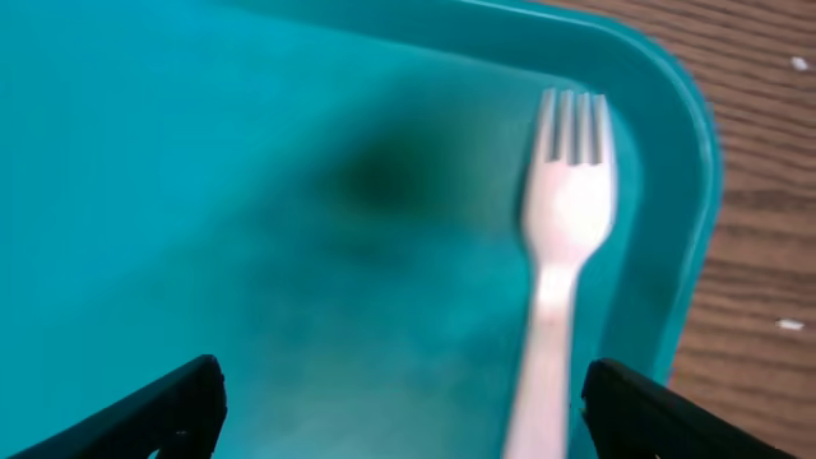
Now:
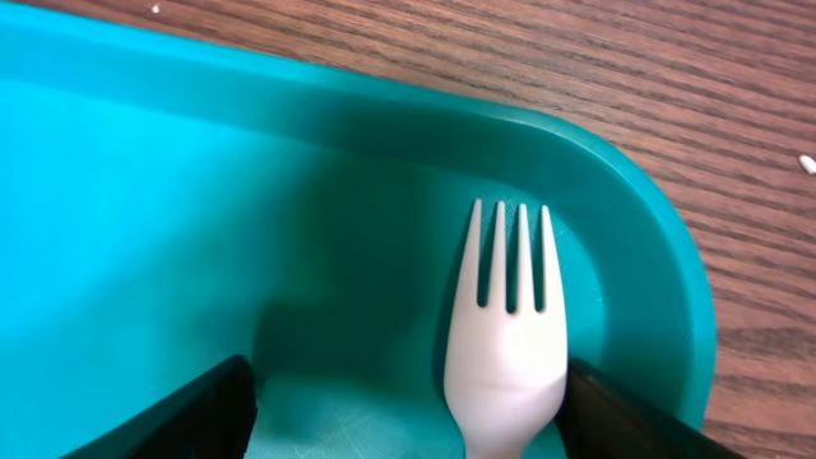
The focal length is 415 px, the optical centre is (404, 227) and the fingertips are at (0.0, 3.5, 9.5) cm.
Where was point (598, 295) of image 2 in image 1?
[636, 162]
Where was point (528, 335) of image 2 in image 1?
[585, 180]
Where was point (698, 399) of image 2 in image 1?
[703, 236]
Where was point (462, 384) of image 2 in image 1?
[537, 214]
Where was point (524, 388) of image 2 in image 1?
[585, 215]
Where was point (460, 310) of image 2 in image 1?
[535, 163]
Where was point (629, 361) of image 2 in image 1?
[657, 205]
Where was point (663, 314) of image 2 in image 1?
[685, 174]
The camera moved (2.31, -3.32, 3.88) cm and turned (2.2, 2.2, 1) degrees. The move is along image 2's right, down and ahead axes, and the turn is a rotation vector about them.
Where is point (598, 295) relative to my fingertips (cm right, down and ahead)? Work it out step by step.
Same point in image 1: (636, 162)
Lens distortion: small
With the camera's turn undone = (636, 162) rotated by (-2.2, -2.2, -1) degrees = (613, 176)
Disparity in y = 176 − 295 = -119 px
Pixels from centre = 176 − 227 = -51 px
Depth = (focal length × move down − pixels from centre × move ahead) / disparity = (415 × (-3.32) − (-51) × 3.88) / (-119) = (-1377.8 − (-197.88)) / (-119) = -1179.92 / (-119) = 9.9 cm
Right of the camera = (x − centre x) × depth / focal length = (598 − 404) × 9.9 / 415 = 4.6 cm
Down from the camera = (y − centre y) × depth / focal length = (295 − 227) × 9.9 / 415 = 1.6 cm
From the fingertips = (right, down, depth) − fingertips = (4.6, 1.6, 9.9) − (0.0, 3.5, 9.5) = (4.6, -1.9, 0.4) cm
Between the fingers? maybe
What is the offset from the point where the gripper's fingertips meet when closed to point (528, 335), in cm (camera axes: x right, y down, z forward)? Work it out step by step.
Same point in image 1: (585, 180)
Lens distortion: small
With the camera's turn undone = (585, 180) rotated by (-2.2, -2.2, -1) degrees = (565, 194)
Disparity in y = 194 − 335 = -141 px
Pixels from centre = 194 − 227 = -33 px
Depth = (focal length × move down − pixels from centre × move ahead) / disparity = (415 × (-3.32) − (-33) × 3.88) / (-141) = (-1377.8 − (-128.04)) / (-141) = -1249.76 / (-141) = 8.9 cm
Right of the camera = (x − centre x) × depth / focal length = (528 − 404) × 8.9 / 415 = 2.7 cm
Down from the camera = (y − centre y) × depth / focal length = (335 − 227) × 8.9 / 415 = 2.3 cm
From the fingertips = (right, down, depth) − fingertips = (2.7, 2.3, 8.9) − (0.0, 3.5, 9.5) = (2.7, -1.2, -0.6) cm
Between the fingers? maybe
